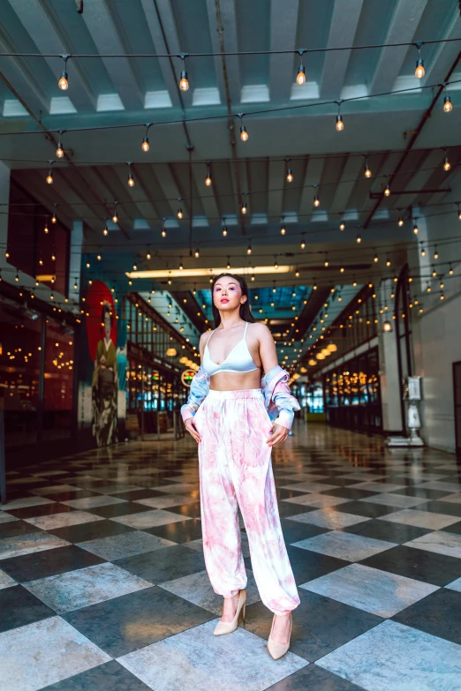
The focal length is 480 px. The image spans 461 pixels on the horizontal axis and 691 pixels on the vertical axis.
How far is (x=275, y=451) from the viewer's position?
10.2 meters

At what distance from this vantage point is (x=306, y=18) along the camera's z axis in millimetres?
4938

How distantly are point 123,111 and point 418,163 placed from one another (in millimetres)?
4771

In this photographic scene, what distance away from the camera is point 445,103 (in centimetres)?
471

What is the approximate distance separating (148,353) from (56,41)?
1262cm

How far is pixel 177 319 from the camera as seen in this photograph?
19.3 m

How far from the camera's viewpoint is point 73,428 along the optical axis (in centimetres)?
984

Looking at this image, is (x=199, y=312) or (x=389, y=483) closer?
(x=389, y=483)

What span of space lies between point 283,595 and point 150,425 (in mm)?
13766

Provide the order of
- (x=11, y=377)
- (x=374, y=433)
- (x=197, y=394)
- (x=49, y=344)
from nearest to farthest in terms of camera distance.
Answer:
(x=197, y=394), (x=11, y=377), (x=49, y=344), (x=374, y=433)

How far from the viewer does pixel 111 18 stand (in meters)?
4.71

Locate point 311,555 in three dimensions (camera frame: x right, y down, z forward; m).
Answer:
(0.49, 1.26, 2.86)

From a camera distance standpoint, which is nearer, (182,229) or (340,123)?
(340,123)

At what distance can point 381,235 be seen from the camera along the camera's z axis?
1001 centimetres

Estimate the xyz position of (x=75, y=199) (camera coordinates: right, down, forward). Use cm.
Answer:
(-287, -272, 881)

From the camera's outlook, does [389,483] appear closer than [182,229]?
Yes

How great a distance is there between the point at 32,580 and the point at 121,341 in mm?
10719

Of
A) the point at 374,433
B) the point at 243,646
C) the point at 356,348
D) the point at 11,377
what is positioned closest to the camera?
the point at 243,646

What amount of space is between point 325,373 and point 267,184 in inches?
751

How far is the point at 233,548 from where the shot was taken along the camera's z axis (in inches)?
73.9

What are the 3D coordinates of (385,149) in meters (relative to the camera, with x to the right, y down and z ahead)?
(2.24, -2.84, 6.88)

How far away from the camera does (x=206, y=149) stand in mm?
6828

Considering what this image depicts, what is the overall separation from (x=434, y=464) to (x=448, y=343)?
8.66 ft
